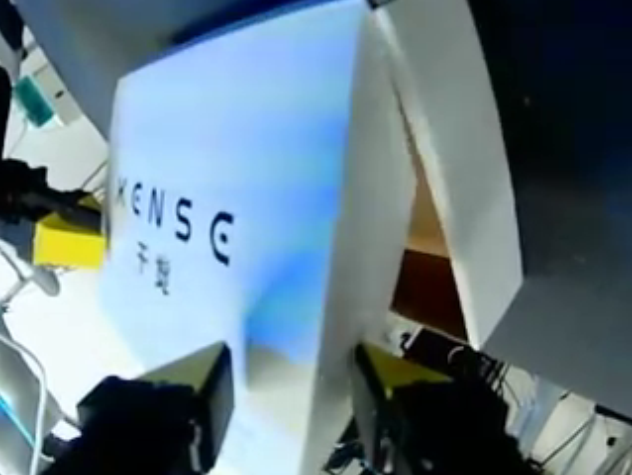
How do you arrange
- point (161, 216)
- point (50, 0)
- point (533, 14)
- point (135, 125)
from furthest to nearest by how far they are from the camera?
point (50, 0), point (135, 125), point (161, 216), point (533, 14)

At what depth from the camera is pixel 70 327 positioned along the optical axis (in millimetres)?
2884

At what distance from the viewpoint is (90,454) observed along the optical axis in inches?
2.31

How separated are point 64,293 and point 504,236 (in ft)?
11.092

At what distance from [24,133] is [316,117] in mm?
3083

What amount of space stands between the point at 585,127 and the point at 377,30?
0.234 feet

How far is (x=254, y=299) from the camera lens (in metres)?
0.109

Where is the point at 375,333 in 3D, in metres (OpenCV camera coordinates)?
(0.016, 0.026, 0.111)

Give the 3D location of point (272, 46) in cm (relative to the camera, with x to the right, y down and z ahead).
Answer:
(-1.1, -4.8, 9.6)

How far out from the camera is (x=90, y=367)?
304.6 centimetres

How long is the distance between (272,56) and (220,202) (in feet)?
0.148

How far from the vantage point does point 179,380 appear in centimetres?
8.5

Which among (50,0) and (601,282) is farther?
(50,0)

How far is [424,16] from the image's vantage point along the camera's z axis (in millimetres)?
86

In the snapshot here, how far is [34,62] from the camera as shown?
204.8cm

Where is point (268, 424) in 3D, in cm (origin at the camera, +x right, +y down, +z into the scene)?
(-1.3, 5.4, 11.0)

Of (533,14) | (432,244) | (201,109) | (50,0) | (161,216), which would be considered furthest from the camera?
(50,0)

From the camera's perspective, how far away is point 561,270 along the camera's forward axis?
0.153 m

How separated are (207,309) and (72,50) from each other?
0.453 metres

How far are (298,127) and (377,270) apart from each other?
0.132 ft

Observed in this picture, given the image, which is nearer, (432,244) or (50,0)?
(432,244)

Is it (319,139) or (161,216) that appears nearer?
(319,139)

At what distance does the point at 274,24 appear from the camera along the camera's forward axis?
0.313ft
